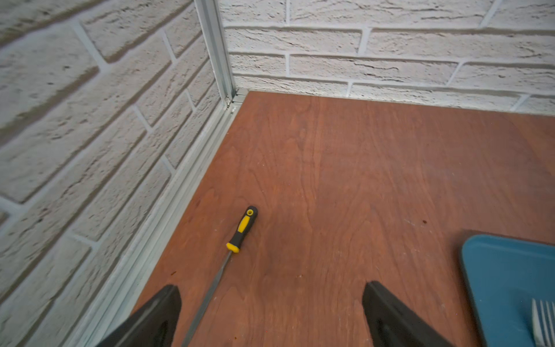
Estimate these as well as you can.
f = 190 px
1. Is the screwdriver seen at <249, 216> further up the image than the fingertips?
Yes.
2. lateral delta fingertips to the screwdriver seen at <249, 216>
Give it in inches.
Just about 1.3 in left.
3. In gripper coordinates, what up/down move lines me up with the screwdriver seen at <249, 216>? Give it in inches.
The up/down offset of the screwdriver seen at <249, 216> from the tool axis, in the gripper frame, is 3.0 in down.
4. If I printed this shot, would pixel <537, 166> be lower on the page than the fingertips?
No.
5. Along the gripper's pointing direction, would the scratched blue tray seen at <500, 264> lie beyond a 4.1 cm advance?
yes
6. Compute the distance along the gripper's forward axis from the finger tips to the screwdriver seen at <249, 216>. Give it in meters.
Around 0.148 m to go.
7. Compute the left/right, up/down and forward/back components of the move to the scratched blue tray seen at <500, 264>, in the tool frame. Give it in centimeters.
You'd move 25.3 cm right, 9.4 cm down and 8.9 cm forward.
